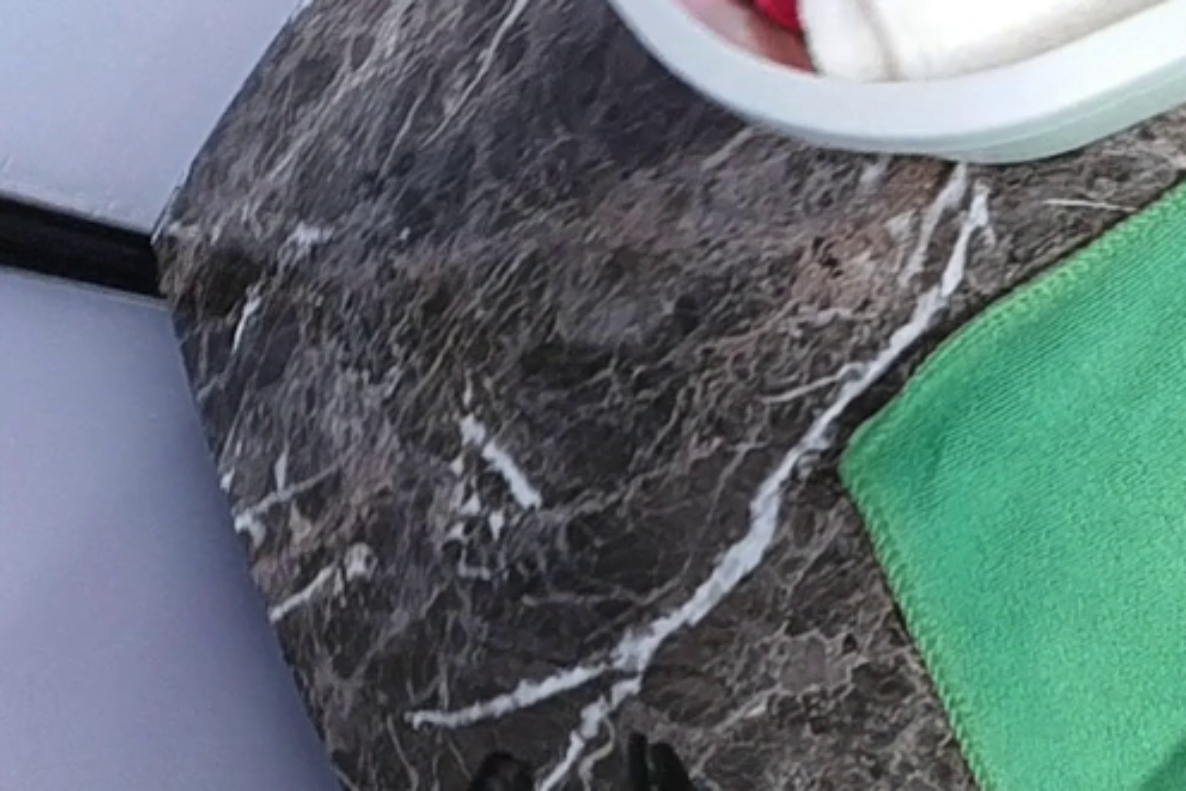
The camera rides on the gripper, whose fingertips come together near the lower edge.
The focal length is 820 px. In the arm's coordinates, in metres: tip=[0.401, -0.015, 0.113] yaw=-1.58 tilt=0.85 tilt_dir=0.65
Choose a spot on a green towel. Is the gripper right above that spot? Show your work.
Green towel: pixel (1098, 491)
Going straight down, the gripper lands at: (832, 654)
Gap right in the picture ≈ 0.063 m
Gap up in the picture ≈ 0.033 m
Picture right, in the arm's axes = (cos(yaw), sin(yaw)) = (cos(-1.58), sin(-1.58)) = (-0.009, -1.000)
Picture up, in the arm's axes = (-sin(yaw), cos(yaw)) = (1.000, -0.009)
Move = gap right × picture right + gap up × picture up = 0.063 × (-0.009, -1.000) + 0.033 × (1.000, -0.009) = (0.032, -0.063) m
Goal = tip + move = (0.401, -0.015) + (0.032, -0.063) = (0.433, -0.078) m
Distance to move = √(0.032² + (-0.063)²) = 0.071 m
Lined up (within 0.02 m)? 0.071 ≥ 0.02, so no
